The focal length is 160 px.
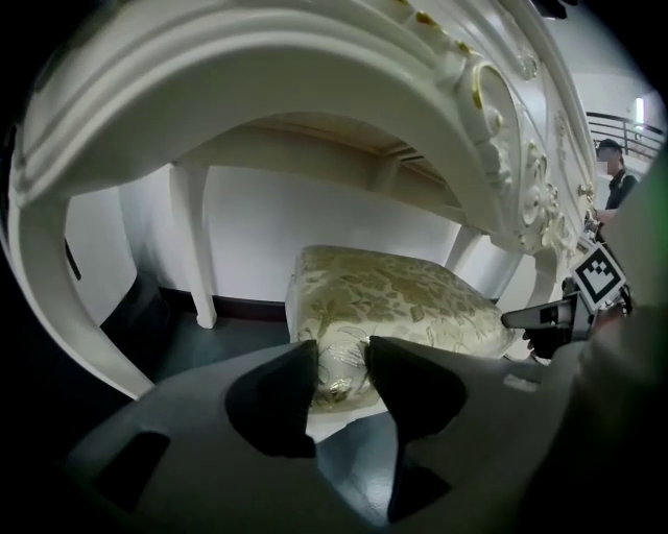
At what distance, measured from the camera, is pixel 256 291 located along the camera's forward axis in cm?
52.5

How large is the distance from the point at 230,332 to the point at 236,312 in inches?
3.14

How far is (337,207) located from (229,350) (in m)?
0.585

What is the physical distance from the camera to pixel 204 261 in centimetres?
38.0

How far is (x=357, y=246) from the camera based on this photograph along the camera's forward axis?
0.525m

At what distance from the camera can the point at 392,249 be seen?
0.557 m

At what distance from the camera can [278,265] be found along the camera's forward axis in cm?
49.8

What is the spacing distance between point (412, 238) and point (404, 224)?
0.071 m

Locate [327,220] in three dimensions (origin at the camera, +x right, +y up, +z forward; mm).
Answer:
(-37, 134, 462)

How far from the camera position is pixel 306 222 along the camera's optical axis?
0.453m

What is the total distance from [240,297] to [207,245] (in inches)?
8.71

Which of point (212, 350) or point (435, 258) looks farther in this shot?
point (435, 258)

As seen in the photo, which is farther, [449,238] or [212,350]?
[449,238]

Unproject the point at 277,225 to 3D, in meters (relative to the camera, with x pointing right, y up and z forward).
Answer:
(-0.183, 0.116, 0.438)

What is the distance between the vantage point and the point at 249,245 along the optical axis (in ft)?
1.466

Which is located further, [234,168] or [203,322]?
[203,322]

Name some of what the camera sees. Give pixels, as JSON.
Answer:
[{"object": "stool", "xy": [386, 296]}, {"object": "white carved dressing table", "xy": [312, 63]}, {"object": "person", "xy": [615, 176]}]

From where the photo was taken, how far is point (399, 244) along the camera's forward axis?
551 millimetres
